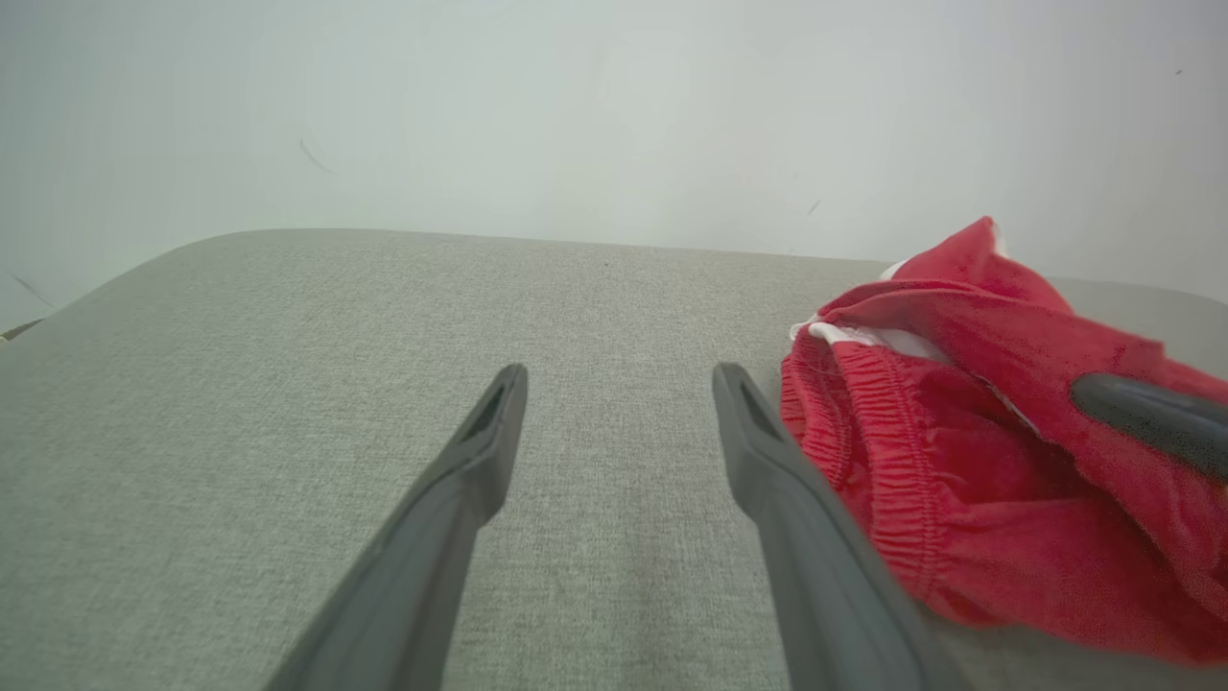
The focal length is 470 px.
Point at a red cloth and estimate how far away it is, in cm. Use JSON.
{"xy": [1047, 529], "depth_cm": 12.4}
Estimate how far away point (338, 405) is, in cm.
20.2
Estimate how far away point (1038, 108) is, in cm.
47.9
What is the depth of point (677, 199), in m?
0.524
